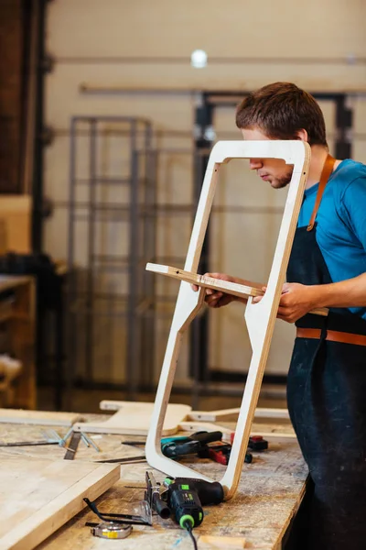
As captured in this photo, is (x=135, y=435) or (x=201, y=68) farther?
(x=201, y=68)

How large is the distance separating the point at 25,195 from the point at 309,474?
4655 mm

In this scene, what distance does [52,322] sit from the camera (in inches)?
253

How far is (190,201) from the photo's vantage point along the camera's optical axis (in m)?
6.25

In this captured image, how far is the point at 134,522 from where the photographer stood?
5.47 ft

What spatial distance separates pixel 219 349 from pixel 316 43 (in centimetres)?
251

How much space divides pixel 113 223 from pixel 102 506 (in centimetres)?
468

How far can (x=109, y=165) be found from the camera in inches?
249

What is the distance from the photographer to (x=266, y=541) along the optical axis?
1604 millimetres

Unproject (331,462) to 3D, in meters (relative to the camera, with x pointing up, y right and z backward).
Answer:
(-0.47, 0.38, -1.98)

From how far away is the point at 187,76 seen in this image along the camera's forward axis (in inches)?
245

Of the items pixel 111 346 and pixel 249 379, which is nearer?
pixel 249 379

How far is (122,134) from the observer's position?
6.31 meters

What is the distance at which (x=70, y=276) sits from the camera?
5895 mm

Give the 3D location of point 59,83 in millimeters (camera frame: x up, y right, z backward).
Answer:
(1552, -1008, -6367)

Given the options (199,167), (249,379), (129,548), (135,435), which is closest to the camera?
(129,548)

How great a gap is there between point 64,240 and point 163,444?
14.5 feet

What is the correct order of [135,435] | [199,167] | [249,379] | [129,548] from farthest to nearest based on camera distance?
1. [199,167]
2. [135,435]
3. [249,379]
4. [129,548]

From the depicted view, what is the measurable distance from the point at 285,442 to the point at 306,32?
4.40 meters

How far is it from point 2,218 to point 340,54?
2908mm

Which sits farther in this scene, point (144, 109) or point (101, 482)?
point (144, 109)

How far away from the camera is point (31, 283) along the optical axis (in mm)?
5488

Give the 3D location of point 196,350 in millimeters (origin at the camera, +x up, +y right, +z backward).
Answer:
(-554, 97, -5750)
